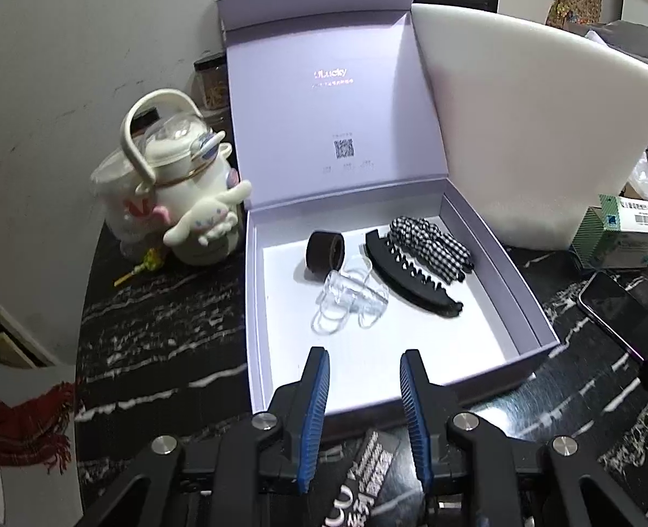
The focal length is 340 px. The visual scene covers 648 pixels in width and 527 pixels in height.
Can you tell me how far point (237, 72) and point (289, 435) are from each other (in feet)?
1.20

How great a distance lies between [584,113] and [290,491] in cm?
34.1

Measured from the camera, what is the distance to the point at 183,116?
0.28 metres

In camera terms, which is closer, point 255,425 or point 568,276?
point 255,425

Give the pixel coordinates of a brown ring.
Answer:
[325,249]

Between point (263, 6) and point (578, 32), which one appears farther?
point (578, 32)

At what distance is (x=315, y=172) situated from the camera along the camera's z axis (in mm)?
336

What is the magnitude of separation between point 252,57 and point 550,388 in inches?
17.56

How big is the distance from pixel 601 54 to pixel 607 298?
0.817 ft

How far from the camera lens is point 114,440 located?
0.771ft

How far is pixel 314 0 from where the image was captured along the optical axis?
288mm

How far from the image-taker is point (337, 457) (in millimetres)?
218

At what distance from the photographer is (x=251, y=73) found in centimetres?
32.0

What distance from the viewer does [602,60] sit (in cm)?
16.4

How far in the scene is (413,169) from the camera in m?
0.34

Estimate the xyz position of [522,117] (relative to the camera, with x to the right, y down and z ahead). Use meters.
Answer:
(0.184, -0.141, 0.254)

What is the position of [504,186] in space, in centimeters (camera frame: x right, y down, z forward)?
(18.9, -8.3, 30.9)

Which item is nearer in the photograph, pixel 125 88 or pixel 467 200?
pixel 467 200

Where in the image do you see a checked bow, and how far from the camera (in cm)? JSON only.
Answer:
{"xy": [431, 241], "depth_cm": 31.9}

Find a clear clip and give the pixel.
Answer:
(350, 301)
